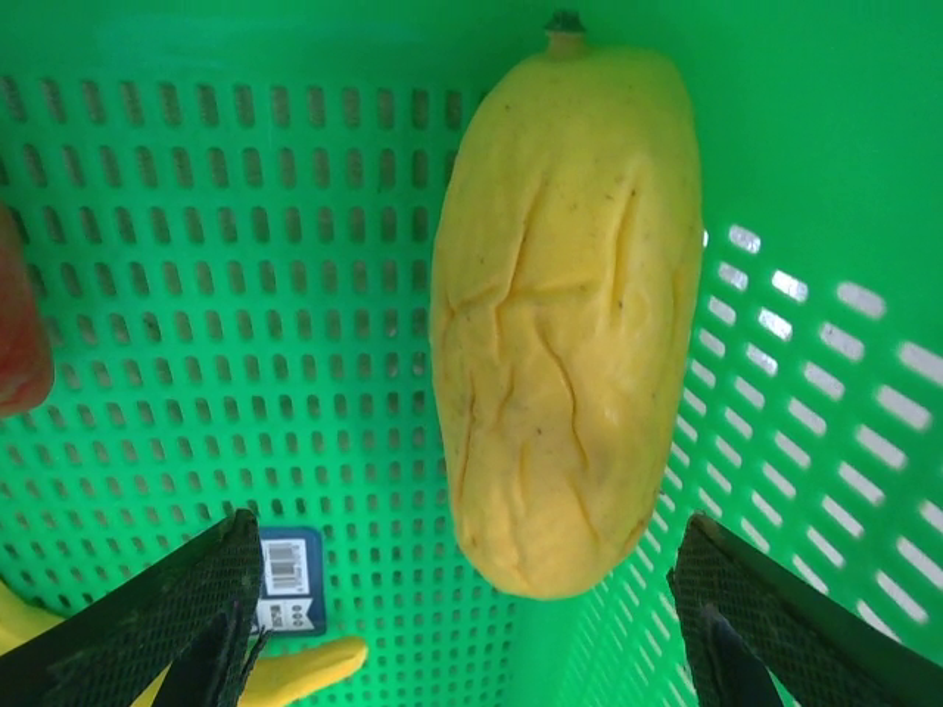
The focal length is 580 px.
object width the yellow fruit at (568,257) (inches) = 1.7
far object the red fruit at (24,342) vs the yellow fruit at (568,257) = red fruit
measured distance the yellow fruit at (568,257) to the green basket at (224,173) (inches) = 2.8
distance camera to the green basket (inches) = 4.4
